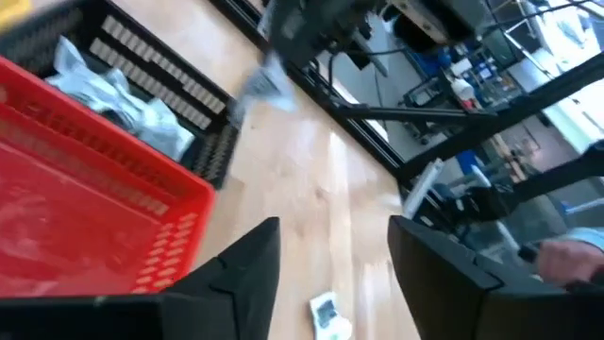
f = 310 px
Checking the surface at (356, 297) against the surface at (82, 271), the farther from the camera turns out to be the surface at (356, 297).
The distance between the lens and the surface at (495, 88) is 383.6 cm.
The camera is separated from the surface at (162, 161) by 20.4 cm.
